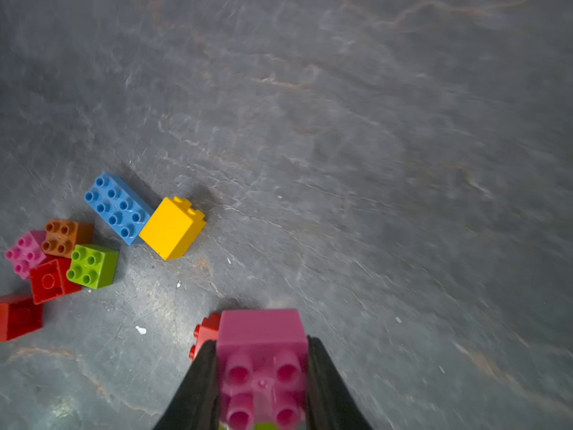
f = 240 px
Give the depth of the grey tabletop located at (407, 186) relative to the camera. 21.8 centimetres
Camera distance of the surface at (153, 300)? 21.5 centimetres
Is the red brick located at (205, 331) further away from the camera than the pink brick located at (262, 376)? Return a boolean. true
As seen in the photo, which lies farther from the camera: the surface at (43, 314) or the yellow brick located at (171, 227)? the surface at (43, 314)
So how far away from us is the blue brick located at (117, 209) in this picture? 20.2 centimetres
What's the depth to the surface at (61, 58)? 23.4 centimetres
